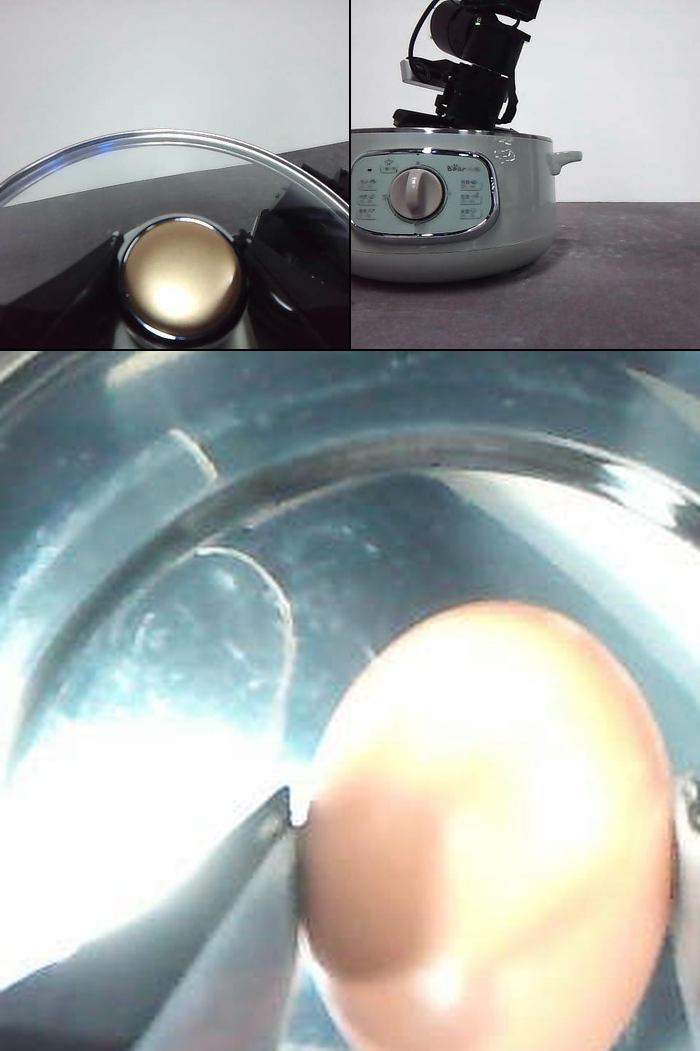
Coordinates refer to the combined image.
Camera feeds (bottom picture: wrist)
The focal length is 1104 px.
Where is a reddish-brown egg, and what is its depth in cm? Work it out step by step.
Location: (482, 779)
Edges: (302, 862), (673, 852)
Apparent span = sqrt((673 - 302)^2 + (862 - 852)^2) = 371 px
Physical span: about 3.9 cm
Distance from the camera = focal length * physical span / apparent span = 1104 * 3.9 / 371 = 11.6 cm
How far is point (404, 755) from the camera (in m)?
0.113
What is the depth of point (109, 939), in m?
0.092
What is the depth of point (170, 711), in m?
0.175
